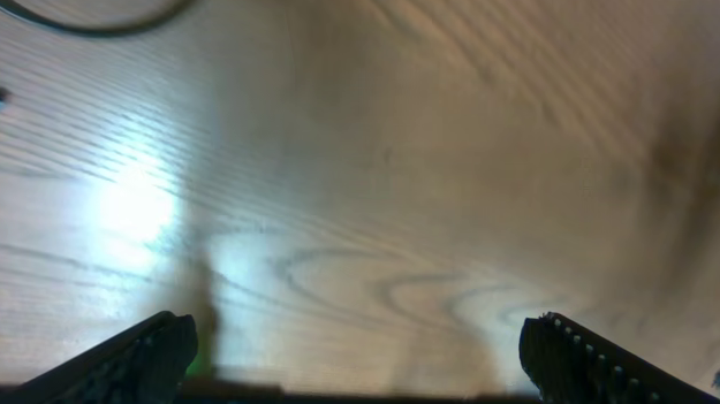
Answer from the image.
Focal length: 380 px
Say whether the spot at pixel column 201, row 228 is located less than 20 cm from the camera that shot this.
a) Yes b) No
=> b
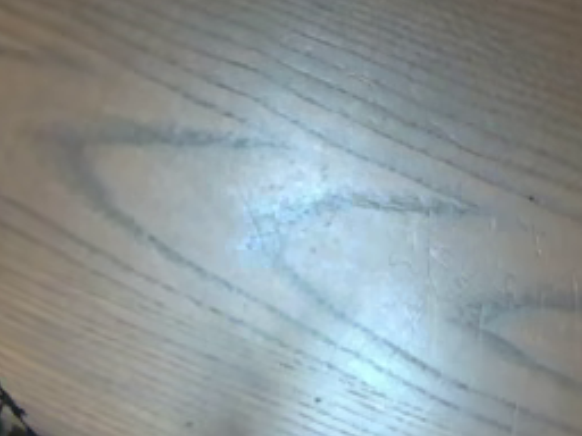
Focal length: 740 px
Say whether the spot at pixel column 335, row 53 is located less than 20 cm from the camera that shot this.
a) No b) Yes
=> a
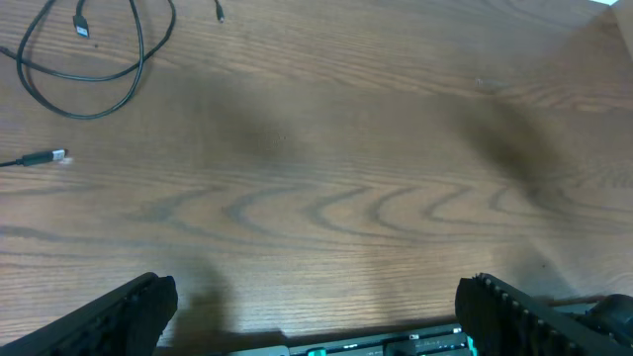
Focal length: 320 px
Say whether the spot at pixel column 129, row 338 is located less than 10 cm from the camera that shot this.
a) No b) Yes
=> b
